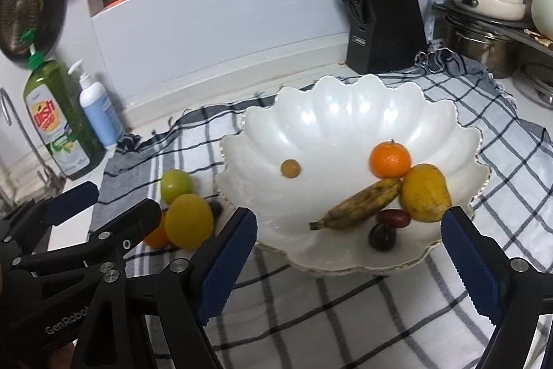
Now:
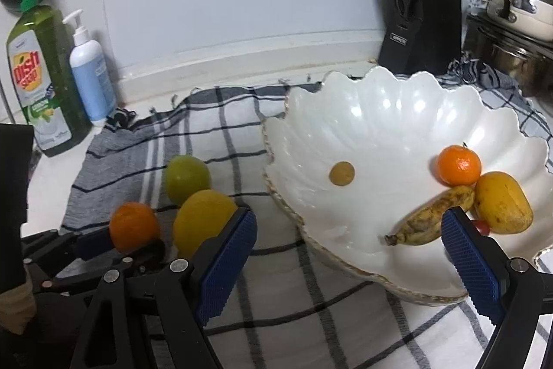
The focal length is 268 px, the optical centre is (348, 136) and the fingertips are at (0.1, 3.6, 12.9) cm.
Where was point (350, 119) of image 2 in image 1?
[301, 125]
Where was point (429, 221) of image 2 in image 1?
[346, 210]
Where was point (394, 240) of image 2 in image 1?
[316, 226]
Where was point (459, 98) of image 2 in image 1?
[401, 95]
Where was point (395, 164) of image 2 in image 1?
[341, 161]
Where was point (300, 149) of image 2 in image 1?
[254, 157]
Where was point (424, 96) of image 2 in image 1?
[369, 98]
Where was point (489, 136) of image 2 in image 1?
[428, 130]
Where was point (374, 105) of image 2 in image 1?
[322, 111]
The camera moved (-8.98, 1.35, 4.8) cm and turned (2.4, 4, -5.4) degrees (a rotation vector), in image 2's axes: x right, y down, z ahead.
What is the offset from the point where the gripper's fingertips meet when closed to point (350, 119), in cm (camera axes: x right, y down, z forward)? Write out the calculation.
In image 1: (301, 125)
Lens distortion: small
Corrected for the turn = (301, 125) rotated by (-2.4, -4, 5.4) degrees = (282, 131)
Parallax in x = 282 - 350 = -68 px
Pixels from centre = 282 - 348 = -66 px
Depth = (focal length * move right - pixels from centre * move ahead) / parallax = (268 * (-8.98) - (-66) * 4.8) / (-68) = (-2406.64 - (-316.8)) / (-68) = -2089.84 / (-68) = 30.7 cm
Right of the camera = (x - centre x) * depth / focal length = (350 - 348) * 30.7 / 268 = 0.2 cm
Down from the camera = (y - centre y) * depth / focal length = (119 - 136) * 30.7 / 268 = -1.9 cm
Offset = (right, down, depth) - fingertips = (0.2, -1.9, 30.7) - (0.1, 3.6, 12.9) = (0.1, -5.5, 17.8) cm
Between the fingers? no
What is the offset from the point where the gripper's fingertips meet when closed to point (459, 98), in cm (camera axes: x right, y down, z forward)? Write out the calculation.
In image 1: (401, 95)
Lens distortion: too large to triangulate
Depth by eye ≈ 32.1 cm
Right of the camera ≈ 14.2 cm
Down from the camera ≈ -4.8 cm
Offset = (right, down, depth) - fingertips = (14.2, -4.8, 32.1) - (0.1, 3.6, 12.9) = (14.1, -8.4, 19.2) cm
Between the fingers? no
